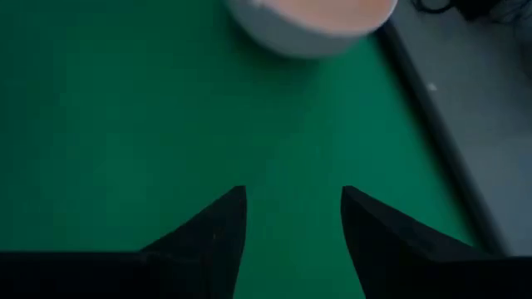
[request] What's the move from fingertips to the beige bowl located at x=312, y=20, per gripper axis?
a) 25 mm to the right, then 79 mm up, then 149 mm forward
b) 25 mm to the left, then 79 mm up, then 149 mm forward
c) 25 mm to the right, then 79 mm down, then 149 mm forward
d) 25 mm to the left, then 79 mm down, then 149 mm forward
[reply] a) 25 mm to the right, then 79 mm up, then 149 mm forward
